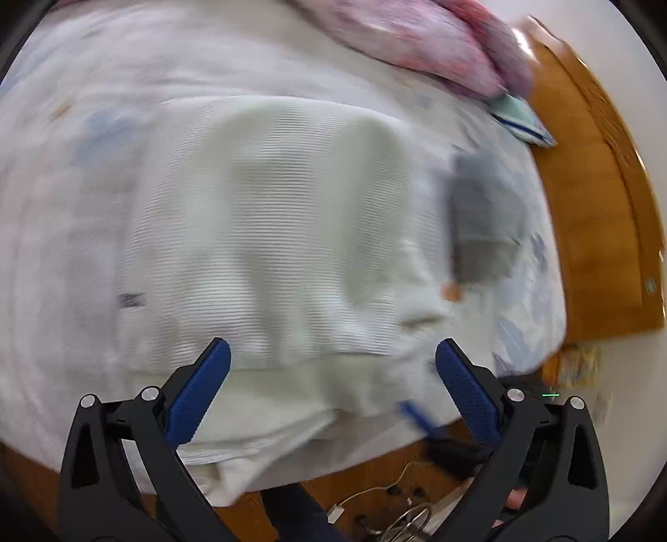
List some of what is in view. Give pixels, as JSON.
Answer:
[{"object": "bed", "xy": [62, 175]}, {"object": "cream ribbed sweater", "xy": [271, 233]}]

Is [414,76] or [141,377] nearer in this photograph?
[141,377]

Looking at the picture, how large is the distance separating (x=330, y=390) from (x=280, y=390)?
0.194 ft

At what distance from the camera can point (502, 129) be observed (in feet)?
2.292

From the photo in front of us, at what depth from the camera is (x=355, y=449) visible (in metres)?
0.277

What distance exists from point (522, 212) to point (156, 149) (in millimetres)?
484

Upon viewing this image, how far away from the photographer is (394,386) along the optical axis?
31.5 cm

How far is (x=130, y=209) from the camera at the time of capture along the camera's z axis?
19.2 centimetres

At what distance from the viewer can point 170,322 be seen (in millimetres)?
180

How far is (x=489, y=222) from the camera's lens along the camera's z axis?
1.056 feet

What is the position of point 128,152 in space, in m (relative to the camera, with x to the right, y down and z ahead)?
(-0.223, -0.127, 0.190)

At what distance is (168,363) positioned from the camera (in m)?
0.178

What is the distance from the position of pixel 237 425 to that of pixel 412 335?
0.832 feet

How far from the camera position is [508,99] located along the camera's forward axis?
0.578 metres

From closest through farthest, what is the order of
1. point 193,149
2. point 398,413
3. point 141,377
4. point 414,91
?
point 141,377, point 193,149, point 398,413, point 414,91

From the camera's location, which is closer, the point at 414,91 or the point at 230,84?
the point at 230,84

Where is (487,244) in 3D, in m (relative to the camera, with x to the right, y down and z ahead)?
(0.229, -0.037, 0.327)

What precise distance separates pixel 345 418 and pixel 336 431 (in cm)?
2.1
